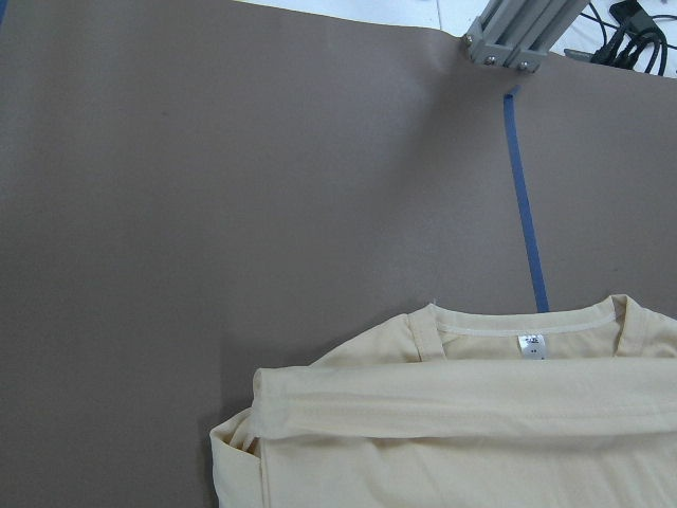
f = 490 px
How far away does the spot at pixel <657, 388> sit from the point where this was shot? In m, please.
~0.357 m
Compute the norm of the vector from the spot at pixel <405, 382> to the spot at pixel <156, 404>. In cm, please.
~15.1 cm
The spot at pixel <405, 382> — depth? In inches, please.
~12.4 in
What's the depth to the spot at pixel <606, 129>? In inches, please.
~17.6 in
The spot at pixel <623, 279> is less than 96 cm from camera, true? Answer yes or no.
yes
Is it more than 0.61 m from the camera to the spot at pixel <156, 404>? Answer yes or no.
no
